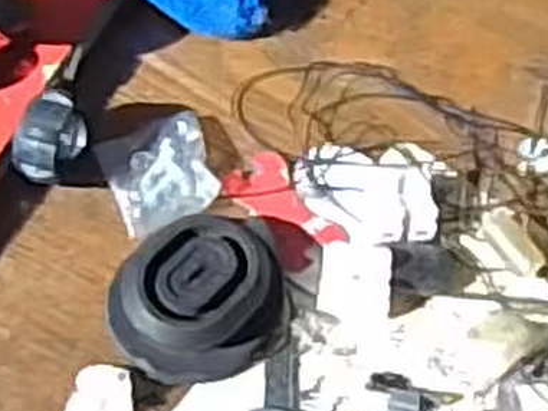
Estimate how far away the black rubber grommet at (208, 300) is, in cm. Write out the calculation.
Edges: (106, 300), (287, 300)
True size ~ 5.1 cm
Apparent size = 287 - 106 = 181 px
Focal length ~ 1140 px
Distance from the camera = focal length * true size / apparent size = 1140 * 5.1 / 181 = 32.1 cm
